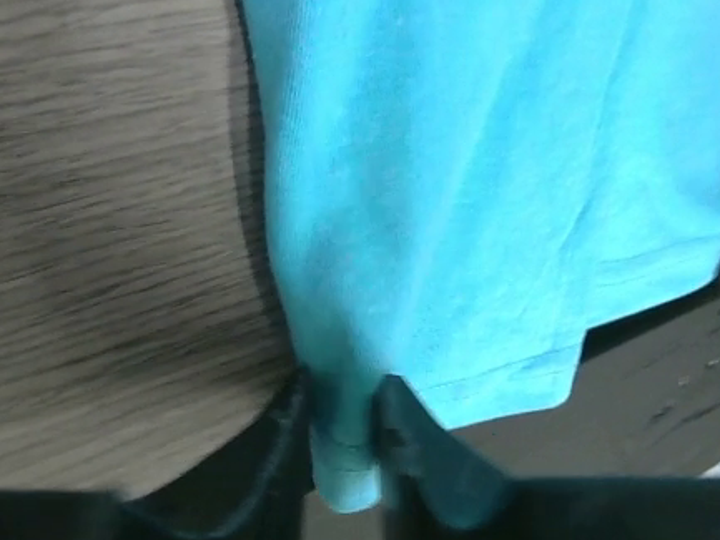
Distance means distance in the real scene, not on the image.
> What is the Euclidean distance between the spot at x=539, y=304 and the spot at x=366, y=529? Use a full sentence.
The 3D distance between the spot at x=539, y=304 and the spot at x=366, y=529 comes to 8.0 cm.
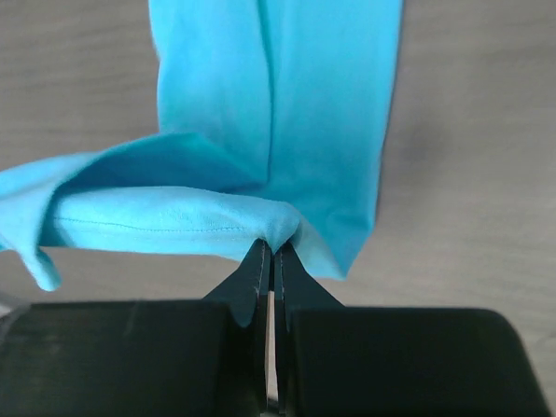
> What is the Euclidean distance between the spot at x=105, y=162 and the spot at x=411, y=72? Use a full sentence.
The 3D distance between the spot at x=105, y=162 and the spot at x=411, y=72 comes to 18.6 cm.
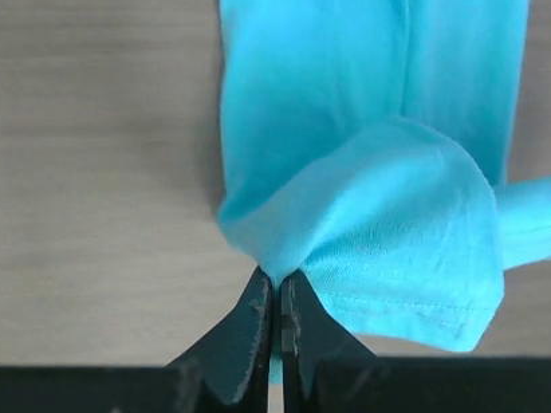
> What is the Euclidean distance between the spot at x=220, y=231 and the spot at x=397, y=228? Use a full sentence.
The 3D distance between the spot at x=220, y=231 and the spot at x=397, y=228 comes to 14.9 cm.
